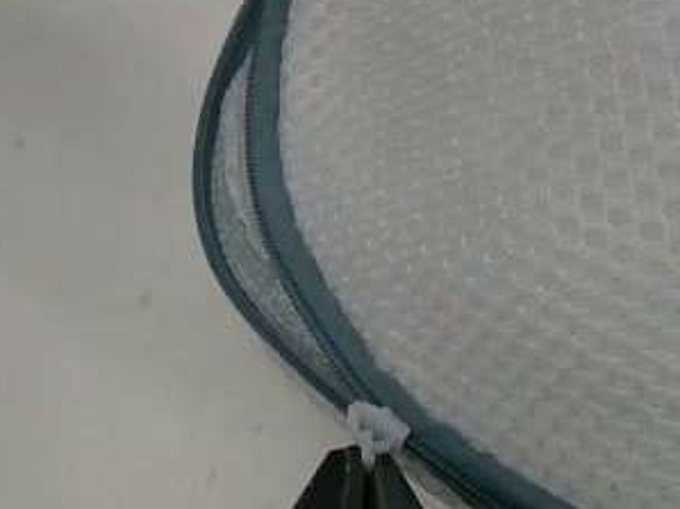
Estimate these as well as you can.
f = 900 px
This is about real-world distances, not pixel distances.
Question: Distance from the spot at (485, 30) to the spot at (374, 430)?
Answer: 0.059 meters.

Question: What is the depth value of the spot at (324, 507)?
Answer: 0.114 meters.

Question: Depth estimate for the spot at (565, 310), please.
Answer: 0.117 meters.

